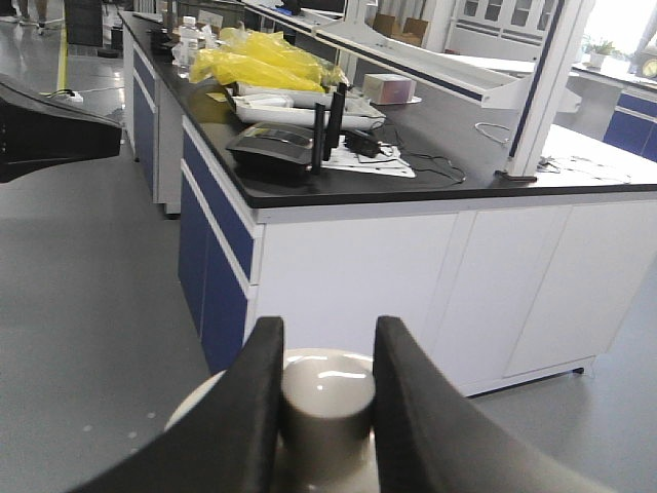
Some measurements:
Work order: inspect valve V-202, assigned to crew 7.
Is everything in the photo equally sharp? No, the things closest to the camera at the bottom are blurry, while the area behind them is clearer.
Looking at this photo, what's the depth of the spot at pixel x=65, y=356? Looks like 157 centimetres.
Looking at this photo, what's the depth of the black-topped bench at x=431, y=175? Somewhere near 126 centimetres.
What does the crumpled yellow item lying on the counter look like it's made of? Thin plastic film
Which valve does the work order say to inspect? The work order says to inspect valve V-202.
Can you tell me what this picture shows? A gripper's dark fingers and a rounded pale object are close to the camera, with a lab-like room behind them where a black-topped bench with white and blue cabinets holds assorted equipment.
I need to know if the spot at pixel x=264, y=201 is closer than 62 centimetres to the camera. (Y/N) N
